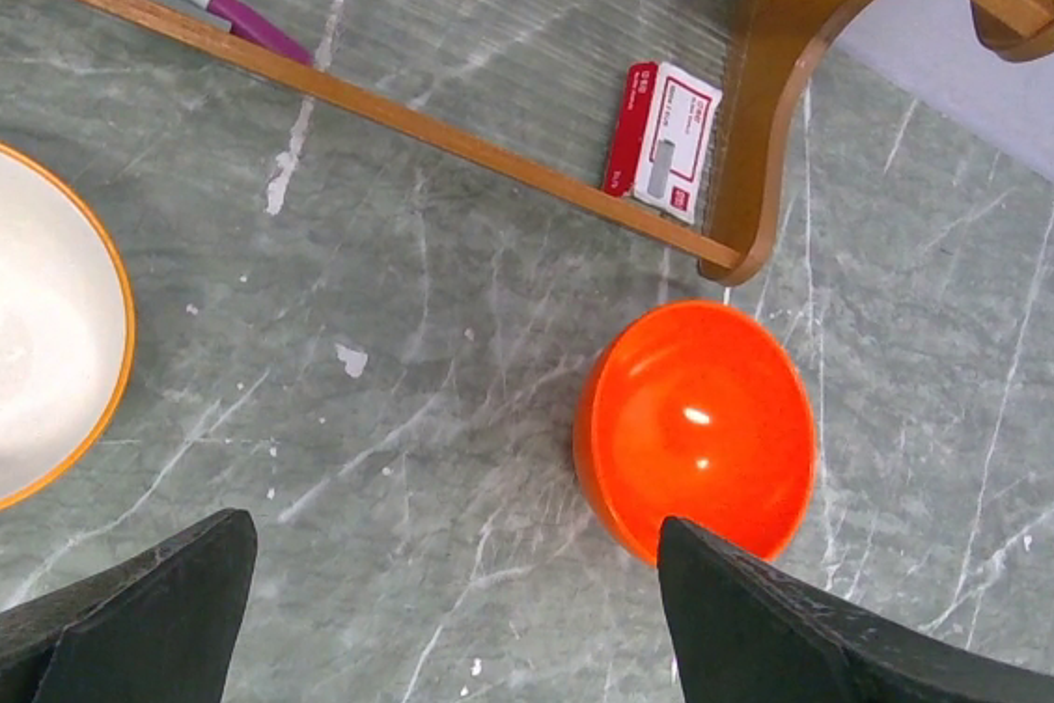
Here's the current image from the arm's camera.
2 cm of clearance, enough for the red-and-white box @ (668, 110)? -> No.
